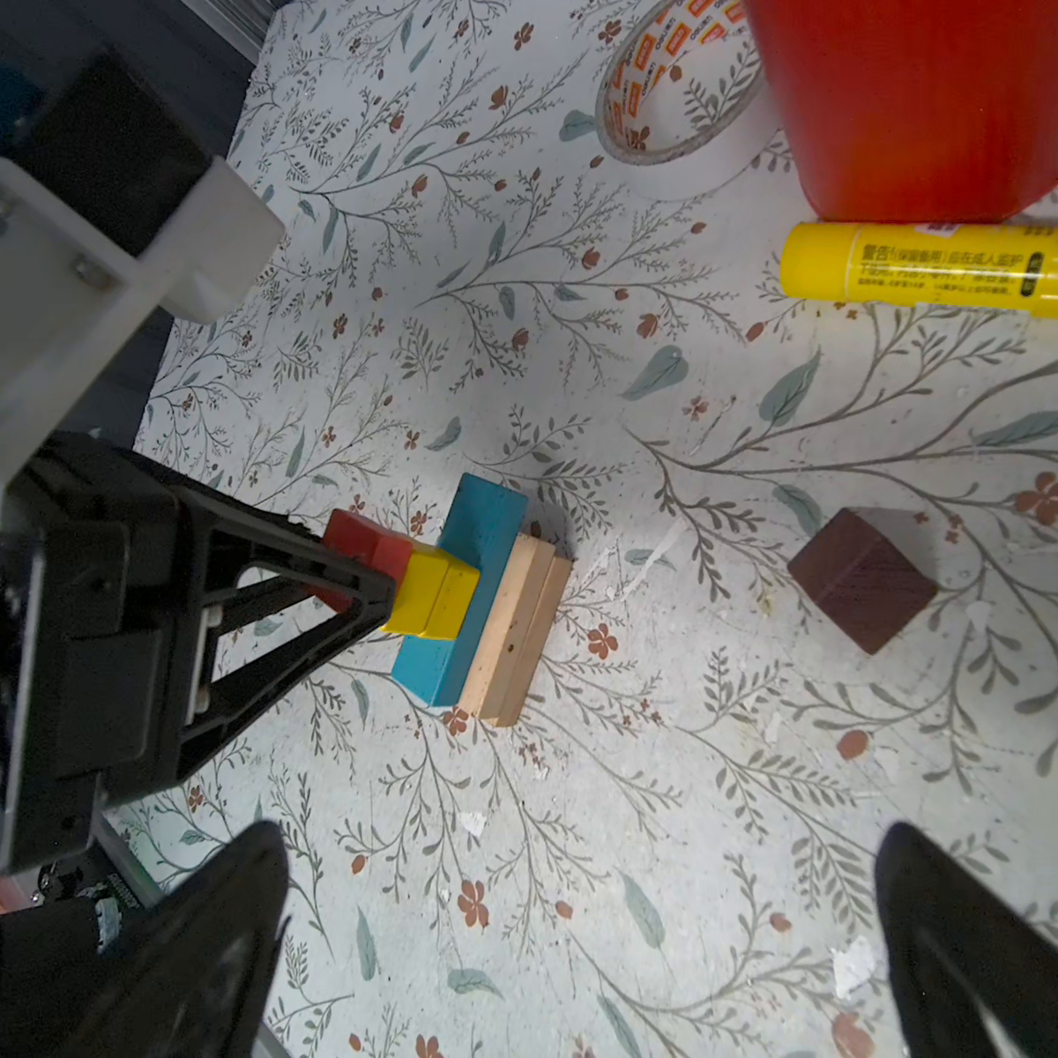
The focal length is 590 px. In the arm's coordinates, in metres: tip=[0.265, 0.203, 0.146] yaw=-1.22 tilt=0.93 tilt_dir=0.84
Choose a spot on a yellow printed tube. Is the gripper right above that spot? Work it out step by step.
Yellow printed tube: at (979, 266)
Spot straight below the gripper: (788, 783)
Gap right in the picture ≈ 0.082 m
Gap up in the picture ≈ 0.146 m
Picture right, in the arm's axes = (cos(yaw), sin(yaw)) = (cos(-1.22), sin(-1.22)) = (0.344, -0.939)
Picture up, in the arm's axes = (-sin(yaw), cos(yaw)) = (0.939, 0.344)
Move = gap right × picture right + gap up × picture up = 0.082 × (0.344, -0.939) + 0.146 × (0.939, 0.344) = (0.165, -0.027) m
Goal = tip + move = (0.265, 0.203) + (0.165, -0.027) = (0.430, 0.176) m
Distance to move = √(0.165² + (-0.027)²) = 0.167 m
Lined up (within 0.02 m)? 0.167 ≥ 0.02, so no
